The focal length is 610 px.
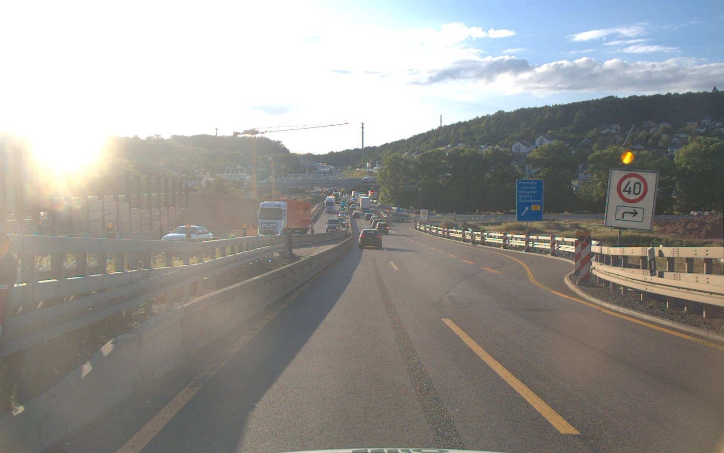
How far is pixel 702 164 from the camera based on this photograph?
16.3m

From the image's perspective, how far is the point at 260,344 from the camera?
27.0 ft

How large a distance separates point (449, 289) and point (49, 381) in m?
13.4

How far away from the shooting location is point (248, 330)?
30.6ft

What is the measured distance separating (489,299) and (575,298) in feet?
7.31

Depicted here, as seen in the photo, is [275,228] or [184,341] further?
[275,228]

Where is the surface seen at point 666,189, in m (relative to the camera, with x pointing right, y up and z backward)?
(8.20, 0.88, -16.70)

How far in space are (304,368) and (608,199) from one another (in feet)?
42.8

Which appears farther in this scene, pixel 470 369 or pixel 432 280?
pixel 432 280

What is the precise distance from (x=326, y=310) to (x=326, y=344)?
3.17m

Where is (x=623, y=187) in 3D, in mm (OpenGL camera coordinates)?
(7159, 941, -17092)

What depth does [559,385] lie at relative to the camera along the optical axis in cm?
628

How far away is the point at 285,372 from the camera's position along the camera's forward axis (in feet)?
21.7

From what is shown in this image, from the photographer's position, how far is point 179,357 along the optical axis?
6710 mm

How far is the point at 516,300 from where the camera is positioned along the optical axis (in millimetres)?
14056

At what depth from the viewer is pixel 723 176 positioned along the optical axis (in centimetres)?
1613

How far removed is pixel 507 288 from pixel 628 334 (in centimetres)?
699

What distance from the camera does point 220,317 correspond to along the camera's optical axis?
845 cm

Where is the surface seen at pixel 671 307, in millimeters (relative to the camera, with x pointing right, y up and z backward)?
(6077, -1605, -12199)

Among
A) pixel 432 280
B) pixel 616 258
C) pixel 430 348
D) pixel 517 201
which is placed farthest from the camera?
pixel 517 201

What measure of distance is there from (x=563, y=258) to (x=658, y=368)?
29075mm

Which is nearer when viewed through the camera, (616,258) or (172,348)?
(172,348)

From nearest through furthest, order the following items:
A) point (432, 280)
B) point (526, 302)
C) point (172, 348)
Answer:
point (172, 348) < point (526, 302) < point (432, 280)
